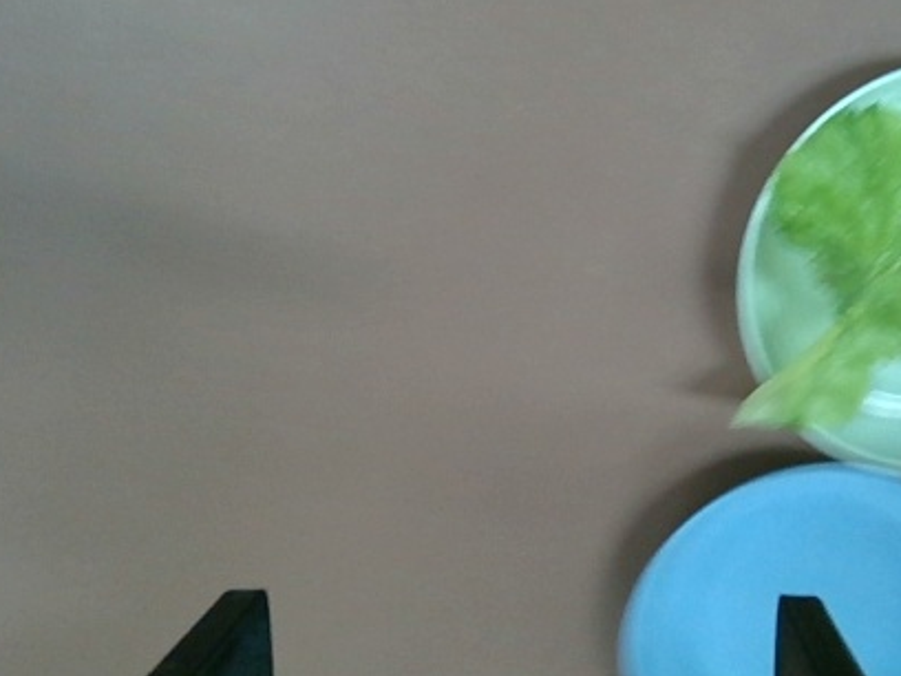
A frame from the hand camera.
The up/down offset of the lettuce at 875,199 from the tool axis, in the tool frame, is 3.8 inches up.
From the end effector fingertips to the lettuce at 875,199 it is 11.8 inches.
